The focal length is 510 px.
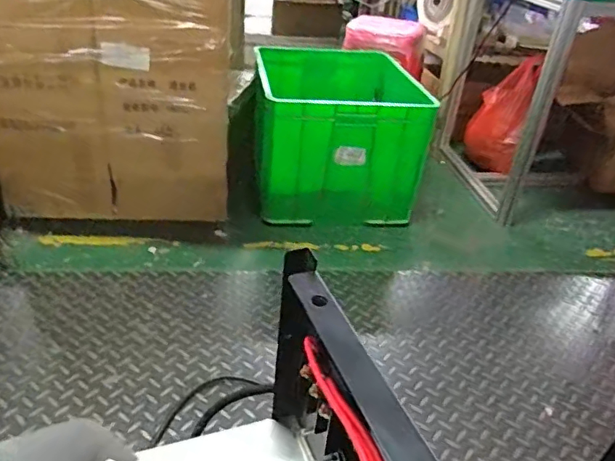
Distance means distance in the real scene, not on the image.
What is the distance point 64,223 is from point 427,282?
3.367ft

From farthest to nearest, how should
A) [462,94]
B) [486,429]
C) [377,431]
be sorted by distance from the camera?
1. [462,94]
2. [486,429]
3. [377,431]

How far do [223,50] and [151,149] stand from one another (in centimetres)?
32.0

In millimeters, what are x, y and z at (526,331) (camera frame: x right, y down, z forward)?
(540, 249, 1301)

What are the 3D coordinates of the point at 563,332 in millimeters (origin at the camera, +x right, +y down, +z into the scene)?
(634, 252, 1312)

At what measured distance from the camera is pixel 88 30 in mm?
1156

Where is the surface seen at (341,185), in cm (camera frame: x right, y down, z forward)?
(10.2, -13.8, 157.3)

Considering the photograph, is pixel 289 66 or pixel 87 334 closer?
pixel 87 334

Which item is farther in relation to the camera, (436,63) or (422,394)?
(436,63)

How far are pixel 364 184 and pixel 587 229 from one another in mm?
780

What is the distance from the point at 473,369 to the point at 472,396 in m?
0.084

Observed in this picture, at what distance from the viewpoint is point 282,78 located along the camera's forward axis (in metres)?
1.910

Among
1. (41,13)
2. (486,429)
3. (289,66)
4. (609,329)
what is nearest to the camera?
(486,429)

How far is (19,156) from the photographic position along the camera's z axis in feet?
4.332

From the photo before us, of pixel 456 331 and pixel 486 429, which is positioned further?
pixel 456 331

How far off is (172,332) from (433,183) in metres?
1.359

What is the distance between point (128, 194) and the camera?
1390 mm

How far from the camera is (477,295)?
138.9 centimetres

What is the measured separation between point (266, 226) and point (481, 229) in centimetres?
69.0

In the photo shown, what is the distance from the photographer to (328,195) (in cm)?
158.5

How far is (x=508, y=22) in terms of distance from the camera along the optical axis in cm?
217.9

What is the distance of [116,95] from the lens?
49.24 inches

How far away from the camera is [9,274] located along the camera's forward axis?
1263mm
